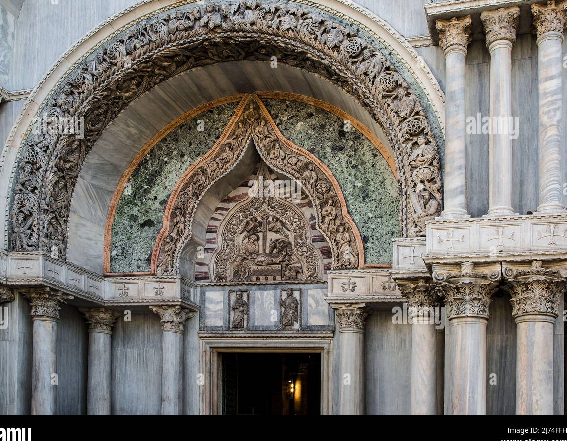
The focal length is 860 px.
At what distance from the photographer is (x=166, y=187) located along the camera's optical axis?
15.4 meters

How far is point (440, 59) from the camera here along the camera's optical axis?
481 inches

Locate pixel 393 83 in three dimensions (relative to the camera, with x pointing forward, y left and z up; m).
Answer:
(12.32, -1.58, 1.97)

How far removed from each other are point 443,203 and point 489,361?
86.1 inches

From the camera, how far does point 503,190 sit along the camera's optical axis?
11035mm

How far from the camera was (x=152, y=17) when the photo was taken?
14.0 meters

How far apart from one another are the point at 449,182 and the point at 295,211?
4464 mm

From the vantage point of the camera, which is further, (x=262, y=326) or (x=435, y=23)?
(x=262, y=326)

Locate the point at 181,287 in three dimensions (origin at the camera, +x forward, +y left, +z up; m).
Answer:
(14.96, 1.78, -1.17)

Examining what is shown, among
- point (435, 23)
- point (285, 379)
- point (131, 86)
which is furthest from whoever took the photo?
point (285, 379)

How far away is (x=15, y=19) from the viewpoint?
48.8ft

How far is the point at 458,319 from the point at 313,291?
4.33m

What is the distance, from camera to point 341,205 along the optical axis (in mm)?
14314

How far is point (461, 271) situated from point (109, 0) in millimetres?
7570

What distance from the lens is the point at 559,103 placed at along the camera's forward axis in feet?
36.1

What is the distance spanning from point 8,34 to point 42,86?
1.32 m

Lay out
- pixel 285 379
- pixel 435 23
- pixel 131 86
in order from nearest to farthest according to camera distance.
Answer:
pixel 435 23 → pixel 131 86 → pixel 285 379

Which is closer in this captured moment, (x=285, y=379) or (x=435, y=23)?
(x=435, y=23)

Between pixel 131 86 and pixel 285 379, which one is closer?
pixel 131 86

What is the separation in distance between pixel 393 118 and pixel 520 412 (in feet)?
14.4

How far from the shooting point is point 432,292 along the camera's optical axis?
11.8 metres

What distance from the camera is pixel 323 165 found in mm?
14500

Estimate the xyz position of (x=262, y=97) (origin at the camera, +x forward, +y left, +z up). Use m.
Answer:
(15.10, 0.38, 2.17)
